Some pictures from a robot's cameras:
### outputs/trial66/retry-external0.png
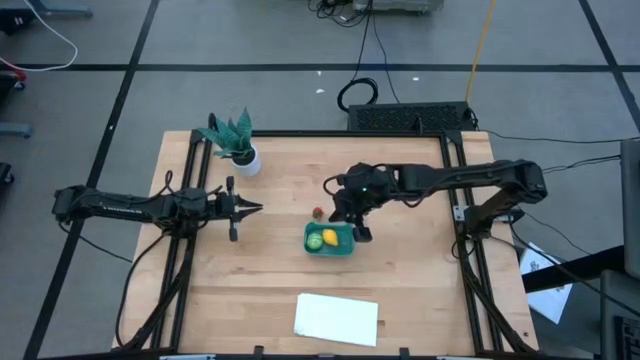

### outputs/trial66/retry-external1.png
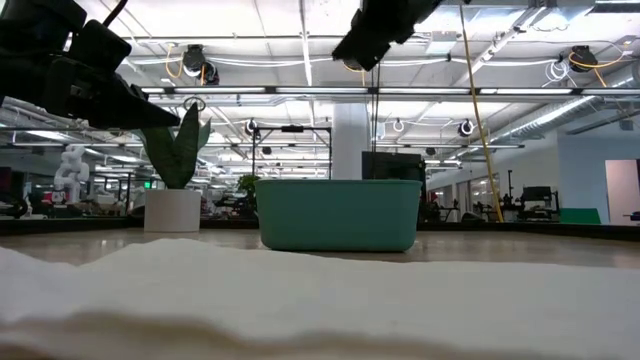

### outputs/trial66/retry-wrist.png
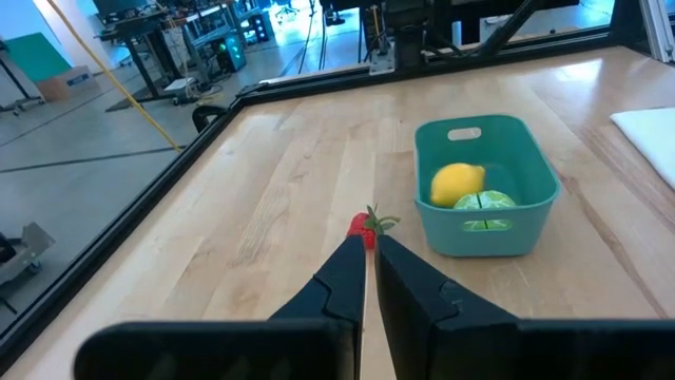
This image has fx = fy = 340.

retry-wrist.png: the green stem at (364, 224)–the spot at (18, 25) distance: 649.0cm
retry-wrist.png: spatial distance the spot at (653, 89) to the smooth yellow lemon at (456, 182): 35.5cm
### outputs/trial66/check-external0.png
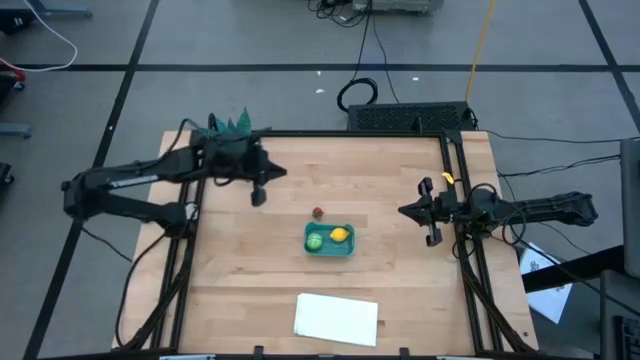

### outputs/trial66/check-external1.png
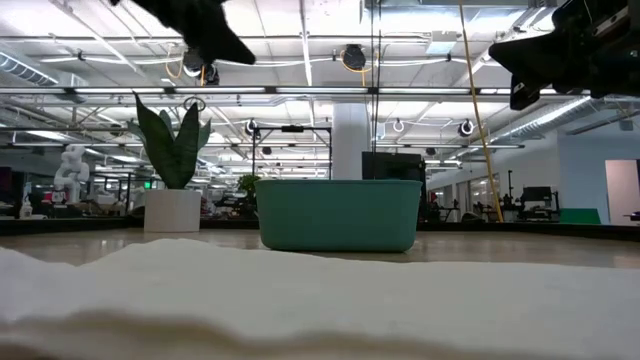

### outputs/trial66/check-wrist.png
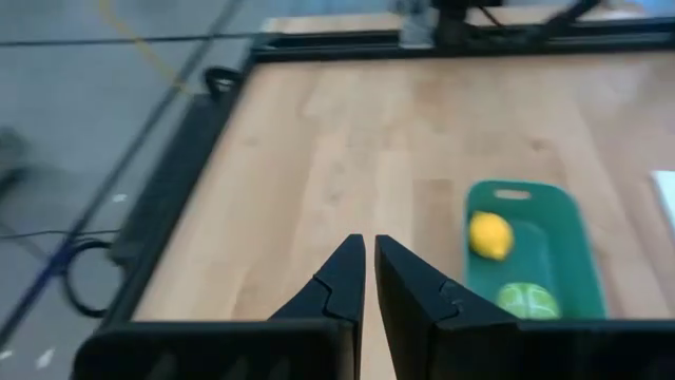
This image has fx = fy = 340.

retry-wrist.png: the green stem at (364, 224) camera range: 29.8cm
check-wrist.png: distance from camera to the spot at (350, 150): 48.0cm
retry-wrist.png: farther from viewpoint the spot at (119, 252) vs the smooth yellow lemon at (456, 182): the spot at (119, 252)
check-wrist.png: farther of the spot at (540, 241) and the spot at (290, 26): the spot at (290, 26)
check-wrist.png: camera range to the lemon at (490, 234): 33.2cm
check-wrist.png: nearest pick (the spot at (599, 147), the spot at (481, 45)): the spot at (599, 147)
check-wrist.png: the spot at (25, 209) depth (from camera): 155.9cm
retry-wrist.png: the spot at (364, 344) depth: 23.4cm
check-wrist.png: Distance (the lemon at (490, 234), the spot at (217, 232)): 31.0cm
